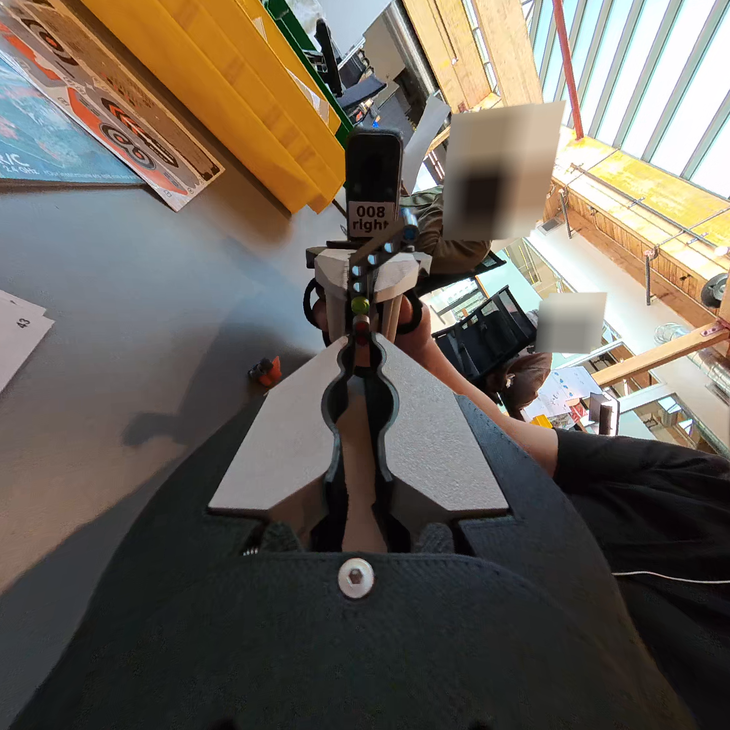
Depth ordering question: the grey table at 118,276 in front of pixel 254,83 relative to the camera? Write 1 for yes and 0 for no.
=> 1
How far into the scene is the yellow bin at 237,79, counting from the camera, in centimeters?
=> Looks like 30.0 centimeters.
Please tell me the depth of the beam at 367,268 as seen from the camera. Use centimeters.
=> Depth: 12.6 centimeters.
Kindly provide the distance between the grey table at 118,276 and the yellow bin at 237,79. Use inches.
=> Roughly 10.6 inches in a straight line.
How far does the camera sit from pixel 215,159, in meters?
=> It's 0.313 meters away.
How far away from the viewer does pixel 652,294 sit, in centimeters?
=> It's roughly 478.1 centimeters from the lens.
